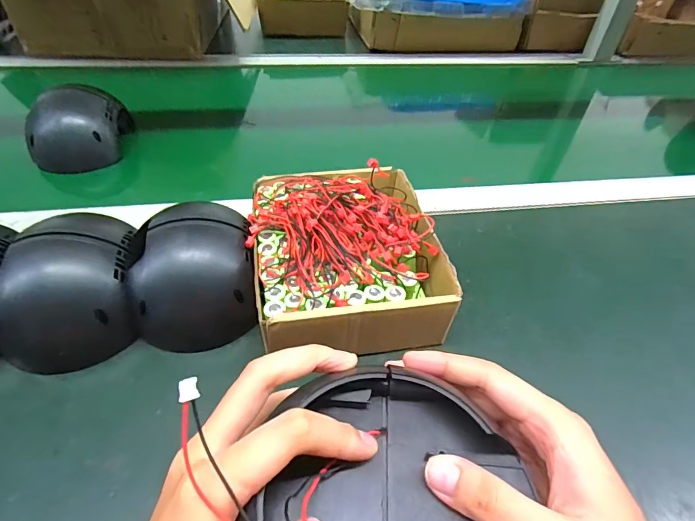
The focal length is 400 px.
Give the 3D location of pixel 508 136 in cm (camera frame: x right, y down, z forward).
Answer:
(37.5, -29.0, 92.9)

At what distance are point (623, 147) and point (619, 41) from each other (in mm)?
328

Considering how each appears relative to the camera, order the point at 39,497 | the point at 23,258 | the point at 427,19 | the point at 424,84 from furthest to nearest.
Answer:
the point at 424,84
the point at 427,19
the point at 39,497
the point at 23,258

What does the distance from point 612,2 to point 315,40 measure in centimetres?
58.5

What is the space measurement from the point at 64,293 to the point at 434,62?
0.787 metres

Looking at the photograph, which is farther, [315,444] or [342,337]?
[342,337]

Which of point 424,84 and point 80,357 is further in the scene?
point 424,84

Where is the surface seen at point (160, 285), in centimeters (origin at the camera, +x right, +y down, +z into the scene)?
(-13.4, 1.8, 28.5)

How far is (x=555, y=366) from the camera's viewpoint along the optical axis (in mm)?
302

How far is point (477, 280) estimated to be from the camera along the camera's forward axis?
350mm

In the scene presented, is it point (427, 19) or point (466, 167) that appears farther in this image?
point (466, 167)

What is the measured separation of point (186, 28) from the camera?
0.664 metres

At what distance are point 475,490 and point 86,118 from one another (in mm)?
504

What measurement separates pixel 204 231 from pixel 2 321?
0.477 feet

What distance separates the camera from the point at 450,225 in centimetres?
39.3

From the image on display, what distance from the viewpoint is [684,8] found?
0.891 metres

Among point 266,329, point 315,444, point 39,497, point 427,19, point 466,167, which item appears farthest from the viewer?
point 466,167

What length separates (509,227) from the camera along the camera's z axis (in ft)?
1.311

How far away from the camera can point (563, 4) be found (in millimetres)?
755

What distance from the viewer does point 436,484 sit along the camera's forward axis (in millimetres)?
159

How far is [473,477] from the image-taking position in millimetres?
155

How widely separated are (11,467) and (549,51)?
111.1 cm

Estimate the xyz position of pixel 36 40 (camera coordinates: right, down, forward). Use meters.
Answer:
(-0.513, -0.362, 0.656)
